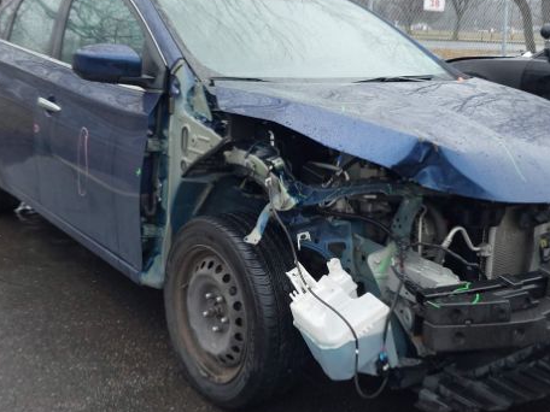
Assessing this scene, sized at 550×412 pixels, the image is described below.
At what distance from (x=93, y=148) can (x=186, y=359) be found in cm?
118

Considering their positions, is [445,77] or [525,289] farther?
[445,77]

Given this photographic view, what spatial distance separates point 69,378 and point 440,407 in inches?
64.7

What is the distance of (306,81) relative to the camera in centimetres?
300

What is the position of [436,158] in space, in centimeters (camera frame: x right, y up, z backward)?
(51, 15, -205)

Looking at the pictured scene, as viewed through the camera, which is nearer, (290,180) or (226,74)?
(290,180)

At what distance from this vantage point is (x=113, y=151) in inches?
123

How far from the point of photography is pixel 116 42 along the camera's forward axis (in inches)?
132

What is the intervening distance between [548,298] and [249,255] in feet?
3.50

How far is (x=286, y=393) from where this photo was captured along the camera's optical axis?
8.80 feet

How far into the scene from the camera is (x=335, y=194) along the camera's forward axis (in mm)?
2320

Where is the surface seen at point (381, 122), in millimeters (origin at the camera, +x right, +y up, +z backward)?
(369, 290, -2223)

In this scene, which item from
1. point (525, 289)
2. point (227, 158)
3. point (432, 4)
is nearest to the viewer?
point (525, 289)

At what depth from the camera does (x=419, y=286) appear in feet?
7.09

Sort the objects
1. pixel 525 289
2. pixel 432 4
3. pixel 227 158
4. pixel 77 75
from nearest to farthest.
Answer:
pixel 525 289
pixel 227 158
pixel 77 75
pixel 432 4

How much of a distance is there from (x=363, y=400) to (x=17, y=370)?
154 centimetres

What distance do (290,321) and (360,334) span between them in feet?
1.20

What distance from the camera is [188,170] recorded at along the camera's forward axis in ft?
9.17

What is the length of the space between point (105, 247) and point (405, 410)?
170 cm

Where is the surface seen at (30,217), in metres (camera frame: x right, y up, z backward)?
(-1.91, -0.09, -5.19)

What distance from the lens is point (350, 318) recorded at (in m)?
2.14

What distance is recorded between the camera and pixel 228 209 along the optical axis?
9.65 feet

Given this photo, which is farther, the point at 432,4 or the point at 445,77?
the point at 432,4
